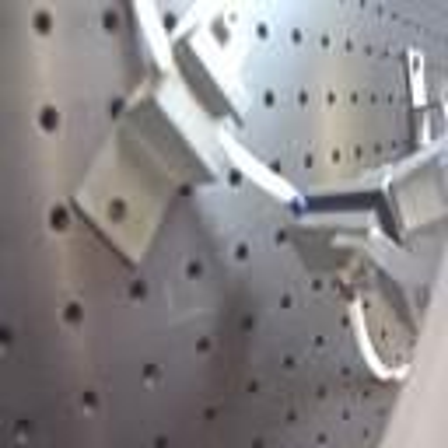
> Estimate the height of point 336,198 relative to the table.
1.9 inches
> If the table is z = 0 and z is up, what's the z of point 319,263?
1.7 inches
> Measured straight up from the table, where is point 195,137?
1.1 inches
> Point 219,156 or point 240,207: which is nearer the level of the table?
point 240,207
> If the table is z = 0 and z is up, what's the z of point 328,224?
2.1 inches
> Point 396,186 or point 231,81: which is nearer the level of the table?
point 231,81
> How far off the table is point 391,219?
2.8 inches
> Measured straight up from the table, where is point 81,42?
0.0 inches
